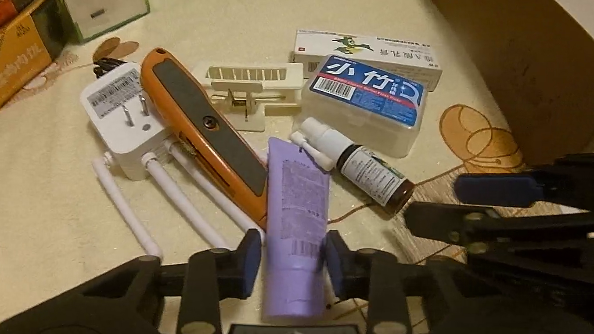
will need to grip the purple tube, how wide is it
Tell me briefly.
Probably around 3.2 cm.
Tell me the distance from the viewpoint to the purple tube. Tell me briefly.
Close to 17.9 cm.
depth of the white plug adapter
Tell me briefly.
20.2 cm from the camera.
